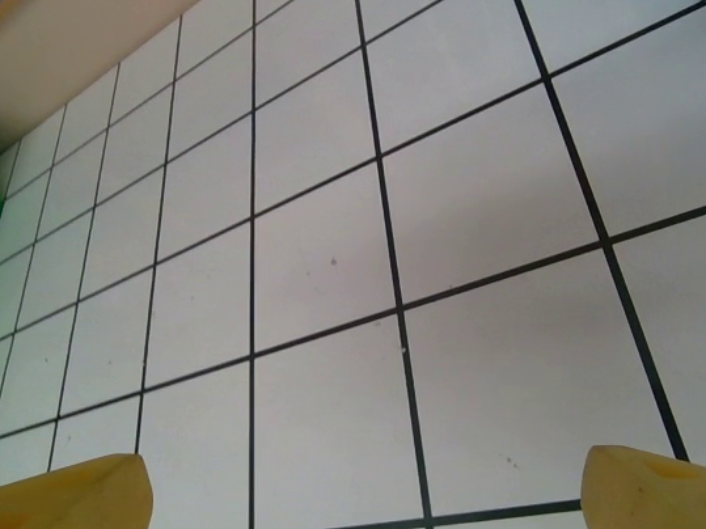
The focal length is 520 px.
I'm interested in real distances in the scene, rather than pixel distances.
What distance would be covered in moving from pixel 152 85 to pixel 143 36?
0.284 feet

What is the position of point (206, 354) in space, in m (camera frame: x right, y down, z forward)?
(-0.094, 0.057, 0.327)

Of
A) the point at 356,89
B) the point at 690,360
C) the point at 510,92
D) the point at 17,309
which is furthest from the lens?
the point at 17,309

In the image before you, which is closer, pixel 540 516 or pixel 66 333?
pixel 540 516

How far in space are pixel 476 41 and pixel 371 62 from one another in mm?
74

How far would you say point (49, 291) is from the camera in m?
0.474

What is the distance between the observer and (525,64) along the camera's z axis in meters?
0.280

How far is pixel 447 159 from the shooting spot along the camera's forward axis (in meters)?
0.283

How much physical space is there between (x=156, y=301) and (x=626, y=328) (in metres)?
0.307

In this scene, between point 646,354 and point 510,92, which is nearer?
point 646,354

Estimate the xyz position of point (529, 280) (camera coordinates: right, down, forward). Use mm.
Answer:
(79, 7, 232)

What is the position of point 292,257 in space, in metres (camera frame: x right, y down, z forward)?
(-0.037, -0.004, 0.319)

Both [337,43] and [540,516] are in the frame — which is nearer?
[540,516]

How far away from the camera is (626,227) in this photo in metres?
0.218

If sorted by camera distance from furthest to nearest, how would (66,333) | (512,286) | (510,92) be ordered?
(66,333), (510,92), (512,286)

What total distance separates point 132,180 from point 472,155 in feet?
1.061

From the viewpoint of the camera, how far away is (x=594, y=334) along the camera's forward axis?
0.208 metres

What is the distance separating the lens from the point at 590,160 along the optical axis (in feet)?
0.784

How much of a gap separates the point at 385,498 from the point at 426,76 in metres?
0.237

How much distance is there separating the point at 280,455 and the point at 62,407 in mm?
226

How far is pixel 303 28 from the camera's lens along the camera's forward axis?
41.0 centimetres

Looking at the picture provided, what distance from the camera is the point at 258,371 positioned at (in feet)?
0.976

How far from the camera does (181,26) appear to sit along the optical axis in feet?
1.738
